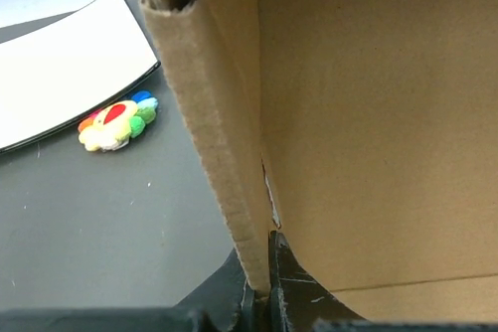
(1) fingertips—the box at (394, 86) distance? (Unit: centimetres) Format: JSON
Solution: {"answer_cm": 7.3}
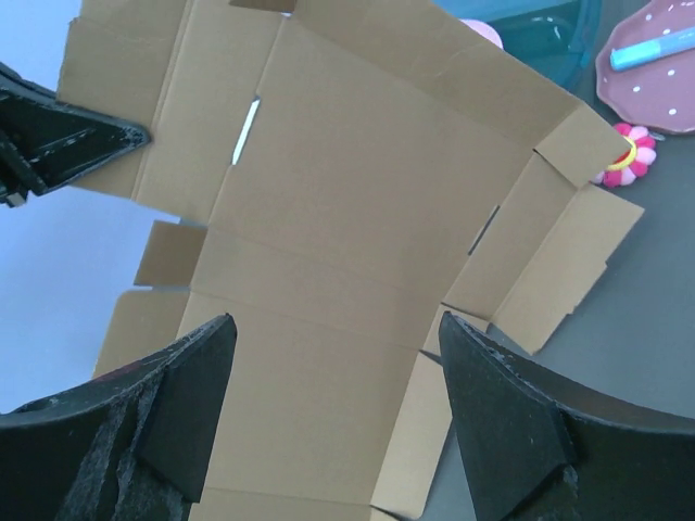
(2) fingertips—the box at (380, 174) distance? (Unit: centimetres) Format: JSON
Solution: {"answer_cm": 25.9}
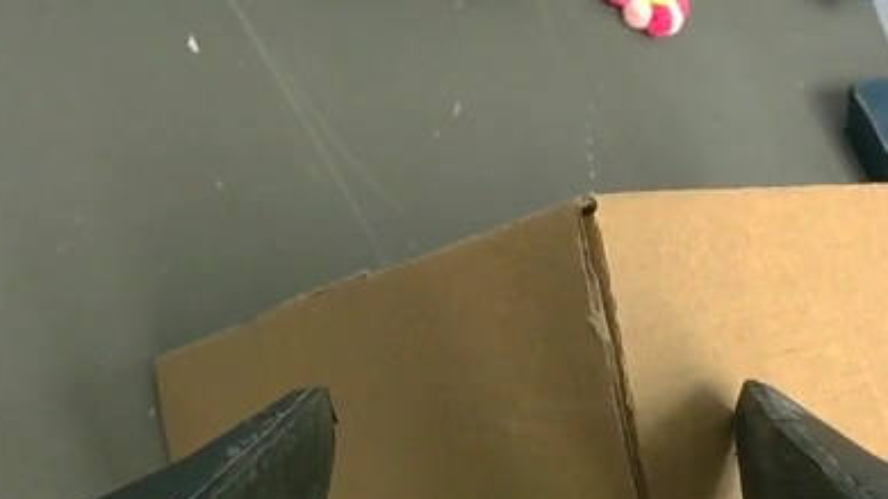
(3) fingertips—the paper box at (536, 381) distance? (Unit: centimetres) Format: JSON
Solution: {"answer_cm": 0.7}
